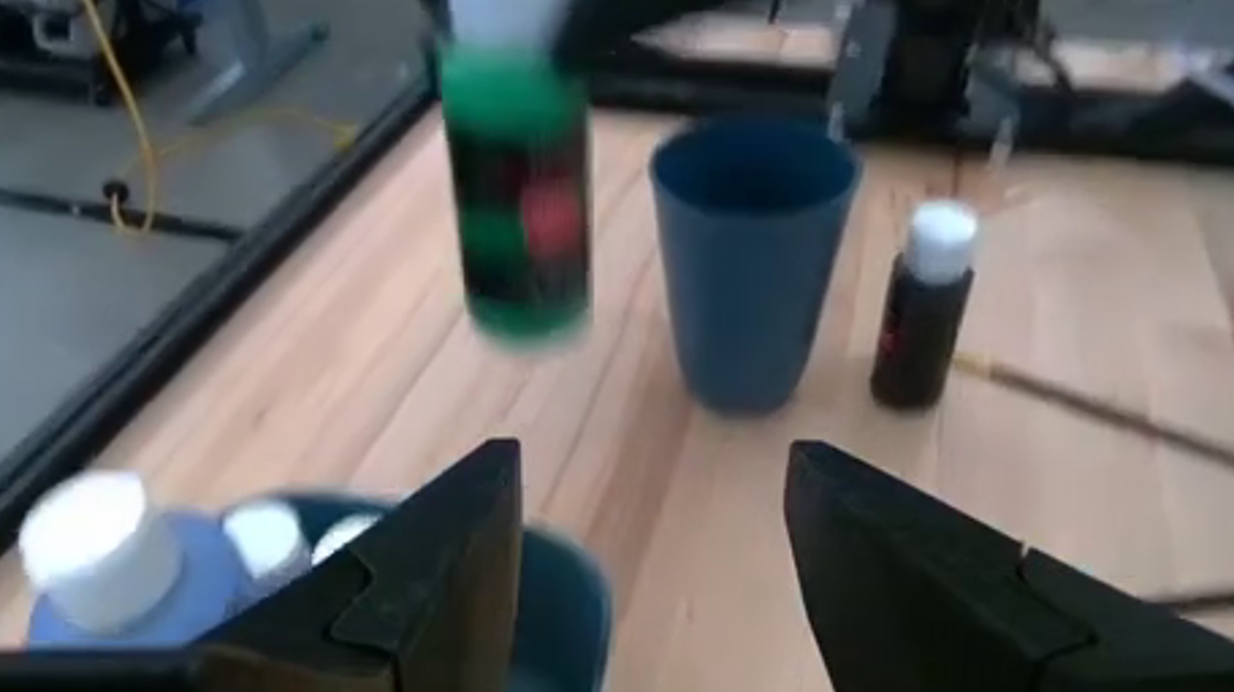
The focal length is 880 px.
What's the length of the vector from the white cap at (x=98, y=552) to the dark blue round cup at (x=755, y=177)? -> 30.3 cm.
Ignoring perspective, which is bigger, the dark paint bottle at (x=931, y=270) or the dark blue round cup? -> The dark blue round cup.
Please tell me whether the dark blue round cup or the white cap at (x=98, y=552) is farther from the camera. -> The dark blue round cup.
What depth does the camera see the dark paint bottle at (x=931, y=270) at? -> 36.5 cm.
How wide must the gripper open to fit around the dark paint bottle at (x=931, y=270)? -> 3.2 cm.
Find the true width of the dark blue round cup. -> 7.0 cm.
